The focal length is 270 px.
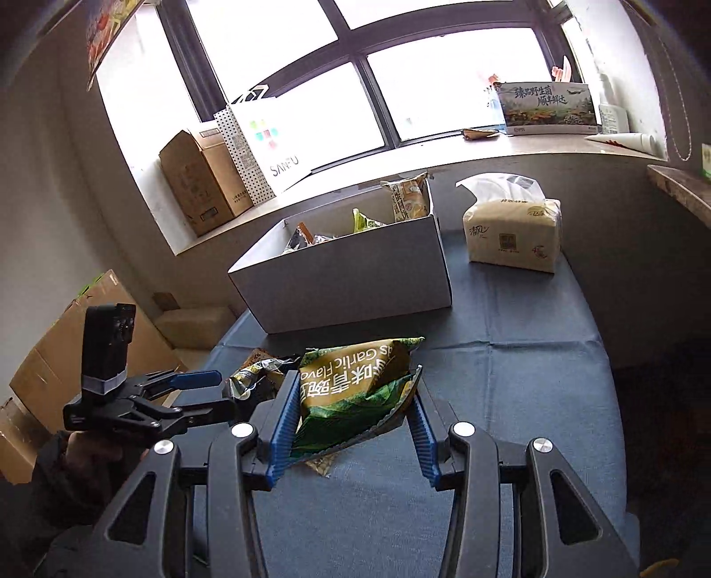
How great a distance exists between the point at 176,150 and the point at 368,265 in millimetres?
899

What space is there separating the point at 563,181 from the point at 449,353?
0.389 meters

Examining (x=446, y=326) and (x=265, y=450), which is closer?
(x=265, y=450)

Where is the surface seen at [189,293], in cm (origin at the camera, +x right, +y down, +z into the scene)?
(-66.2, -6.0, 99.0)

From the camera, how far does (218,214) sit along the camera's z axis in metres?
0.854

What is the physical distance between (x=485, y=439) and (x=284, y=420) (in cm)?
6.6

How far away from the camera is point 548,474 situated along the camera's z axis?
49 millimetres

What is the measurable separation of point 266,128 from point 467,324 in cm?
99.0

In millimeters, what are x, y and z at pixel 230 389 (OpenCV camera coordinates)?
(-123, 83, 252)

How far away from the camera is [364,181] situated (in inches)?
19.49

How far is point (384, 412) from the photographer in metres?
0.092

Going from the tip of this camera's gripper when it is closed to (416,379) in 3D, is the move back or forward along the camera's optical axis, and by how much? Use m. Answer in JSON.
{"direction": "back", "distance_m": 0.034}

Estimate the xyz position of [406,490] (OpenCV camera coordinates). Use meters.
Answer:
(0.043, 0.141, 0.174)

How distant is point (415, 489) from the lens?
0.565ft

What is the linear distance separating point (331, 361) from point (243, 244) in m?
0.690

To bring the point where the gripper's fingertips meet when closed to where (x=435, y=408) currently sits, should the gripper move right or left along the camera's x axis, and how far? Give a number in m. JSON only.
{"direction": "right", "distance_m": 0.028}

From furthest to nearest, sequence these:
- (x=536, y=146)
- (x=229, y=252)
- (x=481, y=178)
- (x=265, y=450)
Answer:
(x=229, y=252)
(x=536, y=146)
(x=481, y=178)
(x=265, y=450)

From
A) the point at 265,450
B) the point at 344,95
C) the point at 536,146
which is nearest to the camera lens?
the point at 265,450

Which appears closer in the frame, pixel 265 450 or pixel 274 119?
pixel 265 450

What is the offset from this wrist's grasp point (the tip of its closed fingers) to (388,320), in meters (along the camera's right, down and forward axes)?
(0.047, -0.020, 0.218)

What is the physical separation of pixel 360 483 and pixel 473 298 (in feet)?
0.809

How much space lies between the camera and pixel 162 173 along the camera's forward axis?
776 millimetres

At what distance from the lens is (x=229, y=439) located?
0.226ft

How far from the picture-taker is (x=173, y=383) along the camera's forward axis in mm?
245

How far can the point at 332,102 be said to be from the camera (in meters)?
0.863

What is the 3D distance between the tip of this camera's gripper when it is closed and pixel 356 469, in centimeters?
12.6

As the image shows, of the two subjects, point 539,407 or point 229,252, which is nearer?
point 539,407
